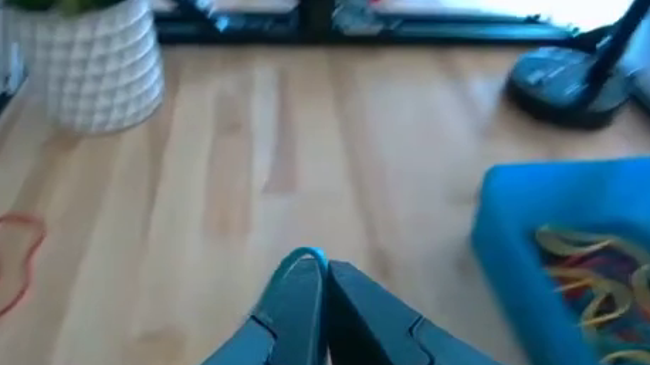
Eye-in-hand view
Would the white pot make it through a 5 cm-wide passage?

No.

Report the depth value at the white pot. Give it in cm. Digits only.

41.5

